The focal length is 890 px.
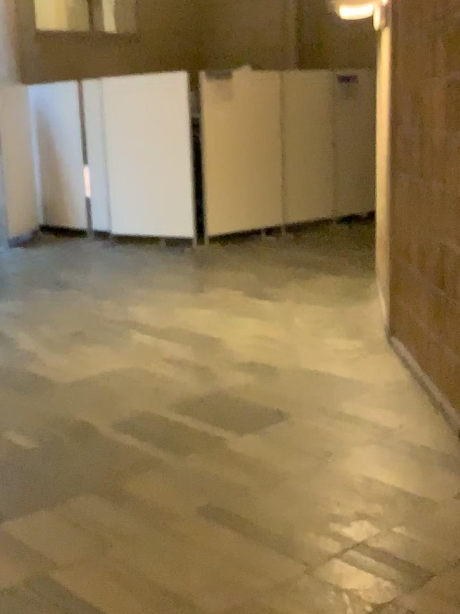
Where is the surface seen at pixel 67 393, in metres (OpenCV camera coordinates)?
(-0.85, 0.46, 4.68)

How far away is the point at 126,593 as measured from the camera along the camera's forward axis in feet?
9.08

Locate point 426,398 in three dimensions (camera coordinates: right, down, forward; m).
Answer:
(0.97, 0.45, 4.46)

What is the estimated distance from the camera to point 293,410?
14.3 ft

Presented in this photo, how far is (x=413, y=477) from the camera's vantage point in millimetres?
3583

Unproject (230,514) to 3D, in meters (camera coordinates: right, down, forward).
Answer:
(0.00, 0.77, 3.30)

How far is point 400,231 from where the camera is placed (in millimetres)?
4904

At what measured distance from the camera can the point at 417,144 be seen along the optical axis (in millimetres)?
4448

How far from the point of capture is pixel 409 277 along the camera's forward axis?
4809 mm

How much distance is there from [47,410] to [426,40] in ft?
8.35

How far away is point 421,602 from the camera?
2688 mm

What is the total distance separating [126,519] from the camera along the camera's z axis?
10.8 feet

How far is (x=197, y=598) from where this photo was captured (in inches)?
108
